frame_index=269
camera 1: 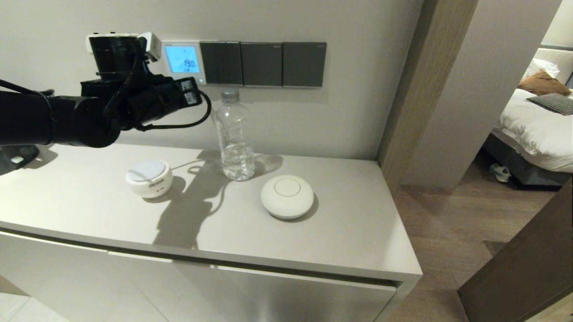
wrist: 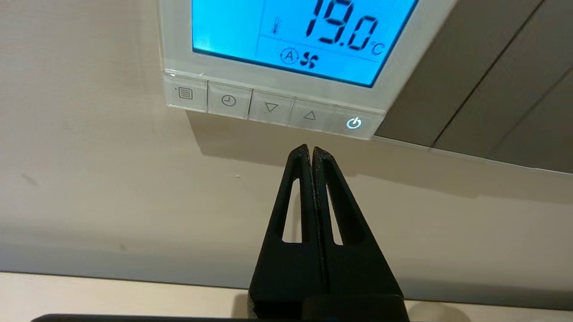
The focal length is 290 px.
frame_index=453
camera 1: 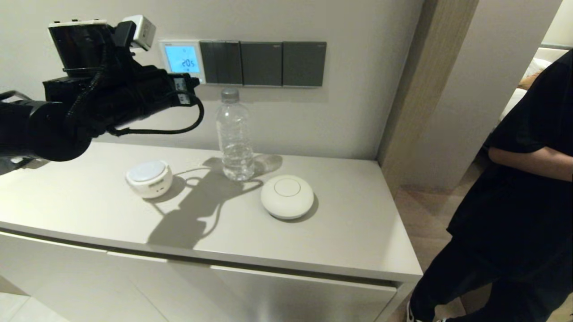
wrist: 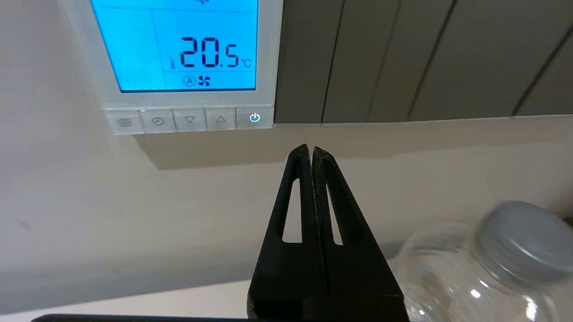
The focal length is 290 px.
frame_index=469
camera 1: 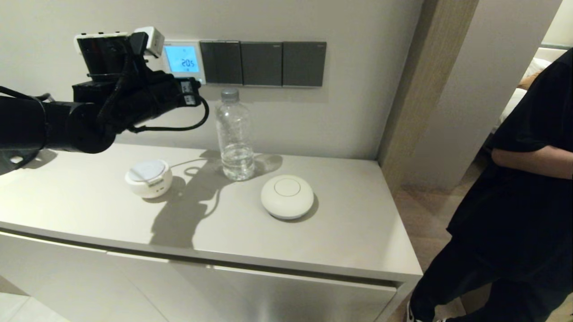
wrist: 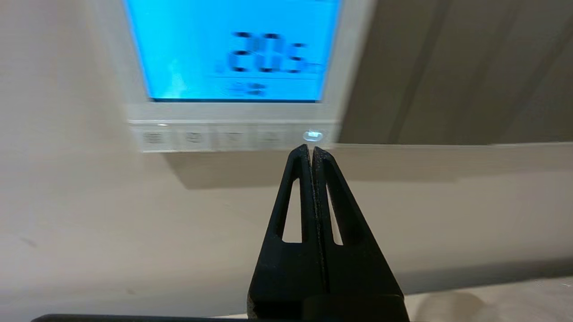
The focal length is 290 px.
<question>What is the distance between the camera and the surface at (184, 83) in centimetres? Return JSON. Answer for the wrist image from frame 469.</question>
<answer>{"value_cm": 10.3}</answer>
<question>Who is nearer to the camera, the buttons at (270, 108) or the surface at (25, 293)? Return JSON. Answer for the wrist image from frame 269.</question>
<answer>{"value": "buttons at (270, 108)"}</answer>
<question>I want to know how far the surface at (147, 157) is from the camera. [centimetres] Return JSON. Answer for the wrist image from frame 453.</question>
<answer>{"value_cm": 18.6}</answer>
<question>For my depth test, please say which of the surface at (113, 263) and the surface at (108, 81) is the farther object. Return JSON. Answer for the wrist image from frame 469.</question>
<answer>{"value": "surface at (113, 263)"}</answer>
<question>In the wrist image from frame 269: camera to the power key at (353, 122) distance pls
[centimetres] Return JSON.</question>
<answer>{"value_cm": 11.7}</answer>
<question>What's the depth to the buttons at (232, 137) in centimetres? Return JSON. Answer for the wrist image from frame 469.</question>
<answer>{"value_cm": 12.2}</answer>
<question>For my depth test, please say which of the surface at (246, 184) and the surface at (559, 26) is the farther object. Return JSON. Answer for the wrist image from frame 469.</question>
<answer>{"value": "surface at (246, 184)"}</answer>
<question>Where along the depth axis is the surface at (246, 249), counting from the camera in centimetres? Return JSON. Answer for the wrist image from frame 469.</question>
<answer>{"value_cm": 21.7}</answer>
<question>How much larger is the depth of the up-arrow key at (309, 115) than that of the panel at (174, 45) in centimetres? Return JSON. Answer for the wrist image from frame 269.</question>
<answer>{"value_cm": 2.1}</answer>
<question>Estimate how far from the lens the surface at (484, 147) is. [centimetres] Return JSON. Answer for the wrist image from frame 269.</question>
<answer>{"value_cm": 13.0}</answer>
